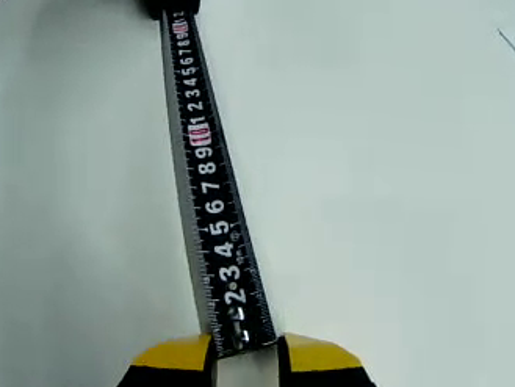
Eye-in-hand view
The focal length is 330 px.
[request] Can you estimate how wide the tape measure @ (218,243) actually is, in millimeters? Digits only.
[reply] 26
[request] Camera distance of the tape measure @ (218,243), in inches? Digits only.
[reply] 5.4
